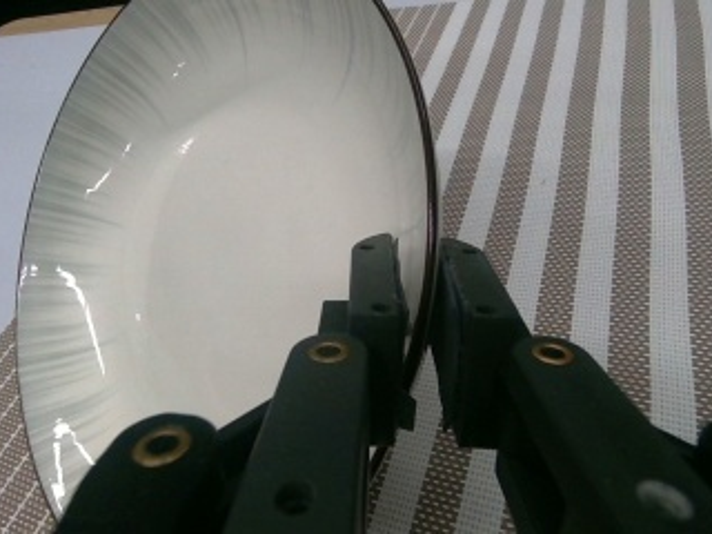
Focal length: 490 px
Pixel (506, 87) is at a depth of 239 mm.
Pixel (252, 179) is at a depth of 162 mm.
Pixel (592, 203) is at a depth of 180 mm.
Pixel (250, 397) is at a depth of 154 mm.
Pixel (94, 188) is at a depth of 185 mm.
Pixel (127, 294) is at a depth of 185 mm.
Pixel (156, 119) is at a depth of 176 mm.
